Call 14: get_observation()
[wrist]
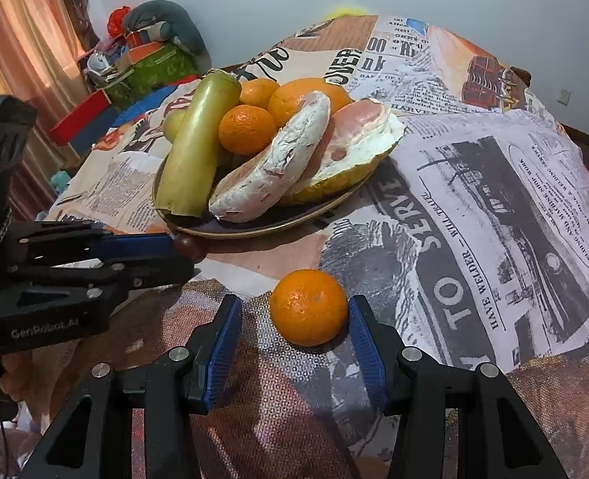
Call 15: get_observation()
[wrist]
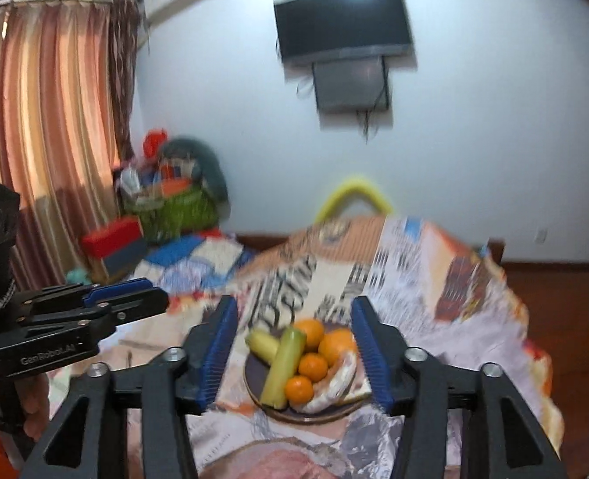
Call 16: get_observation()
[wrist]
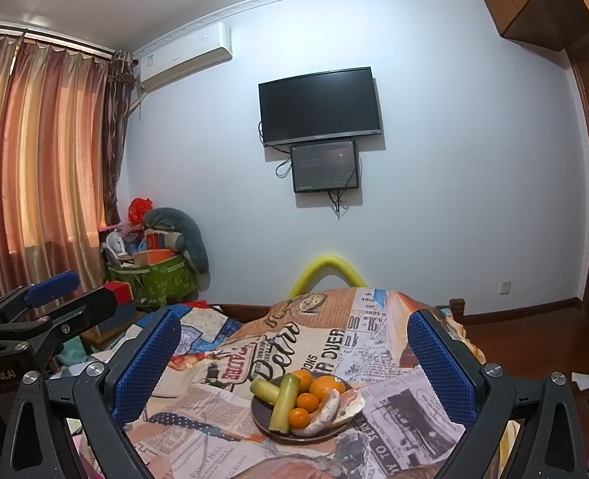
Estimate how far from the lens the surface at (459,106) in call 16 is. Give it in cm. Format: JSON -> {"value_cm": 132.4}
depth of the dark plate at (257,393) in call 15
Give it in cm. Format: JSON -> {"value_cm": 32.1}
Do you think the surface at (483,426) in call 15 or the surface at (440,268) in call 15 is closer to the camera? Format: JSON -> {"value": "surface at (483,426) in call 15"}
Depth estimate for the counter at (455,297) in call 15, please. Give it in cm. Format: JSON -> {"value_cm": 48.4}
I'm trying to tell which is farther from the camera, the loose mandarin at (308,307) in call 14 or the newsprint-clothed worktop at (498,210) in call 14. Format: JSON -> {"value": "newsprint-clothed worktop"}
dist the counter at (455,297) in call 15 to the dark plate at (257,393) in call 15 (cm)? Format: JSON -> {"value_cm": 42.4}
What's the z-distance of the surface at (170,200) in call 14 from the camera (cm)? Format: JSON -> {"value_cm": 15.3}
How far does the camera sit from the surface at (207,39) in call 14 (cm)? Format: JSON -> {"value_cm": 128.0}
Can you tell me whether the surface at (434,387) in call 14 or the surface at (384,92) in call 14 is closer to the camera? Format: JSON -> {"value": "surface at (434,387) in call 14"}
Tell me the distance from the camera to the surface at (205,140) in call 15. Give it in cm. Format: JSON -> {"value_cm": 177.5}
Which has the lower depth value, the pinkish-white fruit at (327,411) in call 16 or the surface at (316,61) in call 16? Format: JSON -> {"value": "pinkish-white fruit at (327,411) in call 16"}
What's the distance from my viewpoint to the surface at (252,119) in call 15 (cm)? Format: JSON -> {"value_cm": 159.7}
